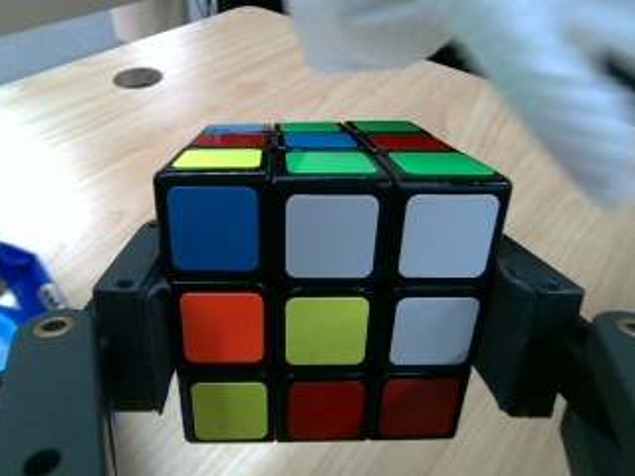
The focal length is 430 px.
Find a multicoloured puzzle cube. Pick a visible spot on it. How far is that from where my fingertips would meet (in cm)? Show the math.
Where the fingertips would meet: at (307, 245), depth: about 11.2 cm
Multicoloured puzzle cube: at (332, 219), depth: about 7.6 cm
Ahead = object depth - fingertip depth = 7.6 - 11.2 = -3.6 cm
Right of the fingertips: about 0.1 cm
Down from the fingertips: about -0.5 cm
Distance = sqrt(ahead^2 + right^2 + down^2) = sqrt((-3.6)^2 + 0.1^2 + (-0.5)^2) = 3.6 cm
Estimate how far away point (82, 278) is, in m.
0.250
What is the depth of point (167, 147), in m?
0.347
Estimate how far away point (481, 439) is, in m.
0.189
